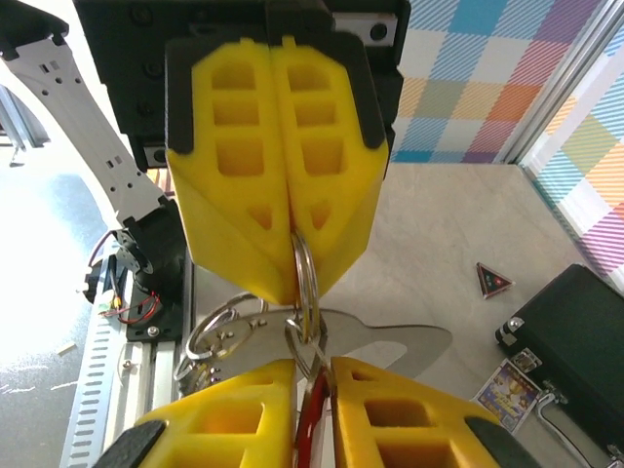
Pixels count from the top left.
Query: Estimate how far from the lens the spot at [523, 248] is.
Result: The depth is 71cm.
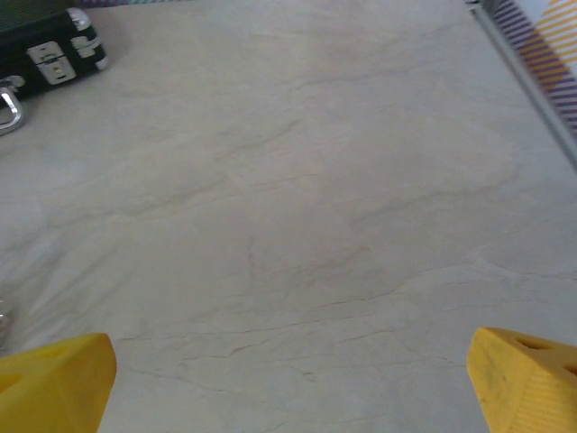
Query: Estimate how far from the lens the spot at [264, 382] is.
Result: The depth is 23cm.
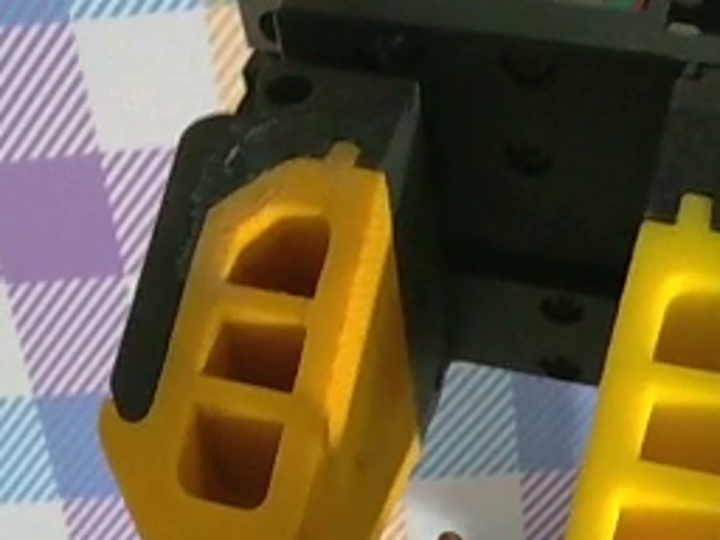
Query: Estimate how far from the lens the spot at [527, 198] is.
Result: The depth is 15cm.
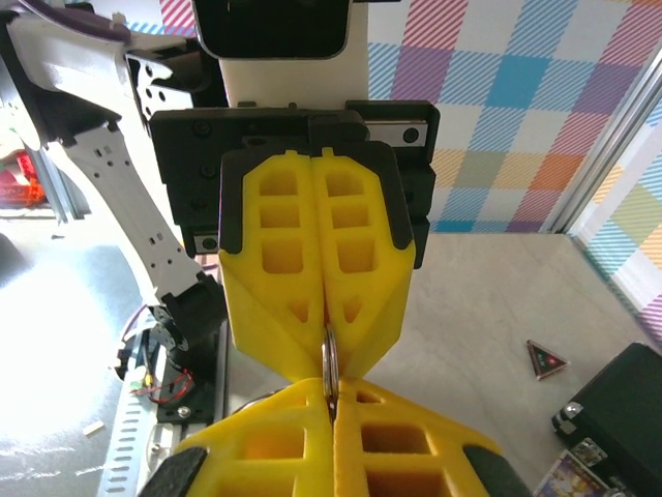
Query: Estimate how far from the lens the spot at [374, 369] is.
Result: The depth is 59cm.
